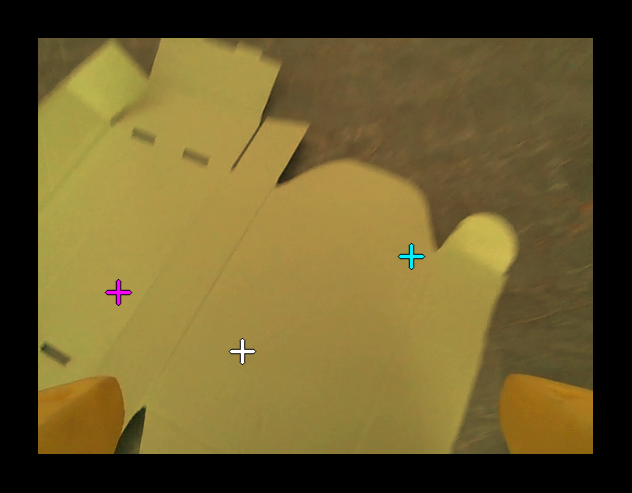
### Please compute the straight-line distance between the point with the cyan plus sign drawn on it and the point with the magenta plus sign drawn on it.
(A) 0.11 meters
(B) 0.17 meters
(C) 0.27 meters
(B)

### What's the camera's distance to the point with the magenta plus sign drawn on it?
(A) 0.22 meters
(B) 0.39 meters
(A)

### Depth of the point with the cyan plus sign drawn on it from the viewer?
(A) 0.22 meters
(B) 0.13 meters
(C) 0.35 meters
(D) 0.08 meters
(A)

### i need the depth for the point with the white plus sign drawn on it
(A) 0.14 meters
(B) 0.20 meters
(B)

